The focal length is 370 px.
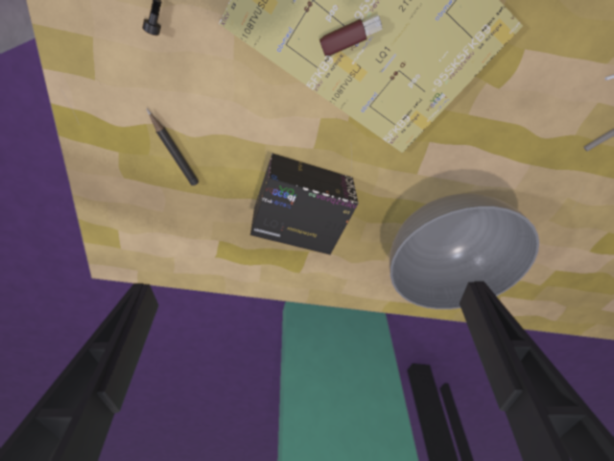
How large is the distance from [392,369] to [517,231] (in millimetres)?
1548

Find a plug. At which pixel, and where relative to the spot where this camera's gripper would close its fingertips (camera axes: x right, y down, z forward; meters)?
(349,35), offset (0.037, -0.195, 0.203)

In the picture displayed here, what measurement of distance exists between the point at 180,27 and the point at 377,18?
181 millimetres

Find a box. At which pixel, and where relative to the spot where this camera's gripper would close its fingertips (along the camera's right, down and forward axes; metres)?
(303, 205), offset (-0.004, -0.050, 0.284)

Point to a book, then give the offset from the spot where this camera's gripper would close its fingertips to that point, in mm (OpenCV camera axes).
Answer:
(385,64), offset (76, -183, 234)

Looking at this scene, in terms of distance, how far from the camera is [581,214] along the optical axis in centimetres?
50.0

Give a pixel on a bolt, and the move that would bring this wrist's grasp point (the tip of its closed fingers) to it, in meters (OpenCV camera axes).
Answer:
(153, 19), offset (-0.138, -0.209, 0.204)

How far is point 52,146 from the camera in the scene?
1421 millimetres

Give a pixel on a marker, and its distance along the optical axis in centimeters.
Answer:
(174, 151), 41.5 centimeters

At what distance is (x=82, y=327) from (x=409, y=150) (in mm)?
2339

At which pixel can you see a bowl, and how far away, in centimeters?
(460, 249), 52.6 centimeters

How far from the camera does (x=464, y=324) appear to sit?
222.3 centimetres

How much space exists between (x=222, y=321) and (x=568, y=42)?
207.0 centimetres

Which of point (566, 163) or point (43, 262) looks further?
point (43, 262)

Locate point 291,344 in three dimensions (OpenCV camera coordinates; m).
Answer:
(-0.078, 0.561, 1.824)

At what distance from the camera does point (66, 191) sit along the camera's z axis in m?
1.555

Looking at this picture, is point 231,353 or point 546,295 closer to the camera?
point 546,295

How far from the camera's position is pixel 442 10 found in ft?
1.085

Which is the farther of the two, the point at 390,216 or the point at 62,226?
the point at 62,226

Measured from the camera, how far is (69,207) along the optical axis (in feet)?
5.281

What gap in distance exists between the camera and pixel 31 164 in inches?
57.87

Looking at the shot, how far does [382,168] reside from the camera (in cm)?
44.7

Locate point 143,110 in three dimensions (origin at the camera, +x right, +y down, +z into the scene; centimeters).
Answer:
(-17.5, -12.8, 39.5)
